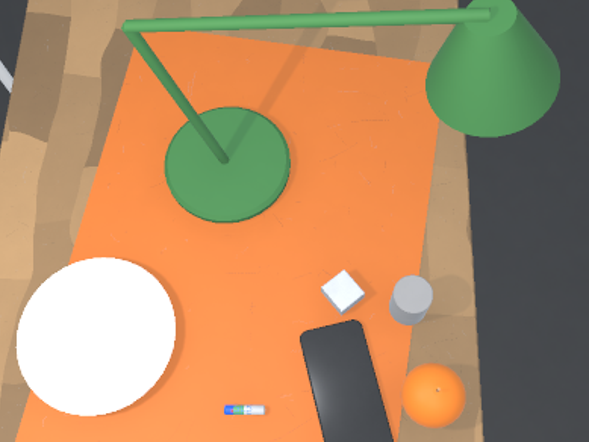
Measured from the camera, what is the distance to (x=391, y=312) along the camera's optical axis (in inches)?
32.63

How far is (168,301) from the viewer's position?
833mm

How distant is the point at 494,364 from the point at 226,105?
41.26 inches

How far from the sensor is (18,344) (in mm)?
821

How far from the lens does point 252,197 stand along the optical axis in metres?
0.88

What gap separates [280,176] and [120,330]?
0.26 metres

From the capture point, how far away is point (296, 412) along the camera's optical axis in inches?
31.54

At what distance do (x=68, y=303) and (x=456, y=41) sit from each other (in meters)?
0.53

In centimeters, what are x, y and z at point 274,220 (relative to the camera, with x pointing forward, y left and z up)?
(88.5, 2.4, 0.1)

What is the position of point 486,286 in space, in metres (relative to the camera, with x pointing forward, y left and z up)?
(1.763, -0.464, -0.159)

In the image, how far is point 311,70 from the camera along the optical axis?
96.1 centimetres

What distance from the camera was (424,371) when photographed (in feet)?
2.49

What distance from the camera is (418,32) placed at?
3.209 feet

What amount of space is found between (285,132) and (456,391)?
0.38 meters
